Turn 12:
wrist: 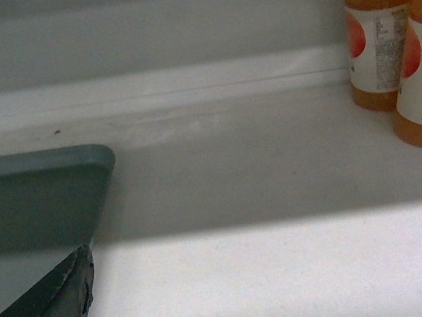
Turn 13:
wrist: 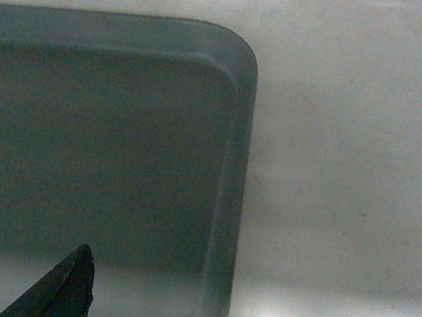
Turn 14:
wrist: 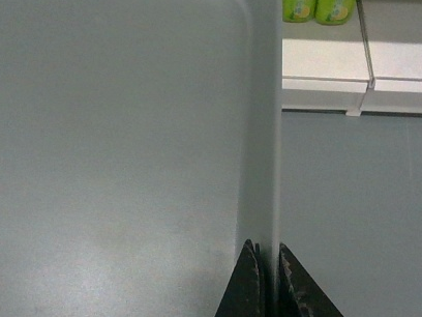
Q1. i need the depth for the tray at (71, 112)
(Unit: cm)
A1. The depth at the tray at (71, 112) is 12.5 cm.

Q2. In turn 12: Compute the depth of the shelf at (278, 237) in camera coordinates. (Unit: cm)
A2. The estimated depth of the shelf at (278, 237) from the camera is 29.2 cm.

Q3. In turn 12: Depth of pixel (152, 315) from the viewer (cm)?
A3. The distance from the camera to pixel (152, 315) is 25.4 cm.

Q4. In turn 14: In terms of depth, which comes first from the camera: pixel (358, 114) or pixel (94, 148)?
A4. Of pixel (358, 114) and pixel (94, 148), the camera is closer to pixel (94, 148).

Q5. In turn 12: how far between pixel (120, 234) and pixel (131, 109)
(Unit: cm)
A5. Taking depth into account, pixel (120, 234) and pixel (131, 109) are 19.4 cm apart.

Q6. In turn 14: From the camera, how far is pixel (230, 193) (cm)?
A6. The image puts pixel (230, 193) at a depth of 11.4 cm.

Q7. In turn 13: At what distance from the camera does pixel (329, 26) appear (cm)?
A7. Measured from the camera, pixel (329, 26) is 22.1 cm away.

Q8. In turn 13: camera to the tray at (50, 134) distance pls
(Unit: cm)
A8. The z-distance from the camera to the tray at (50, 134) is 17.8 cm.

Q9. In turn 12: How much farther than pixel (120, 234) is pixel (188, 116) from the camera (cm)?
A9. The front-to-back separation from pixel (120, 234) back to pixel (188, 116) is 13.3 cm.

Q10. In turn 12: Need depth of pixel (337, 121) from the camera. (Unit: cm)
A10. The estimated depth of pixel (337, 121) from the camera is 40.3 cm.

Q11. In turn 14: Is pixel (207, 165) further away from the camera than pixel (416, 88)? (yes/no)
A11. no

